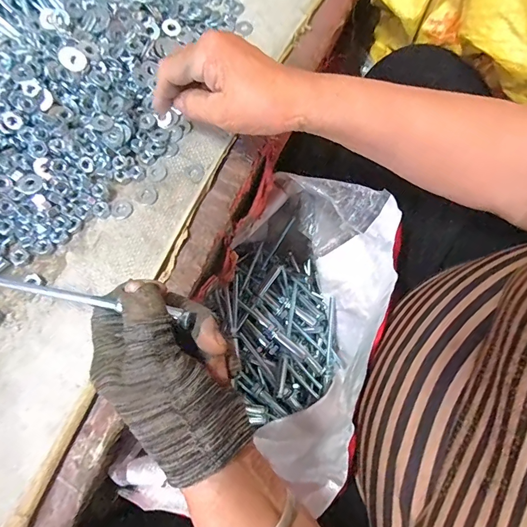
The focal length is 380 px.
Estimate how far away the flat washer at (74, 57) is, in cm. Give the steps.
Opposite edges: (58, 59), (87, 59)
True size: about 2.6 cm
Size in pixels = 87 - 58 = 29 px
Depth = focal length * true size / size in pixels = 380 * 2.6 / 29 = 34.1 cm
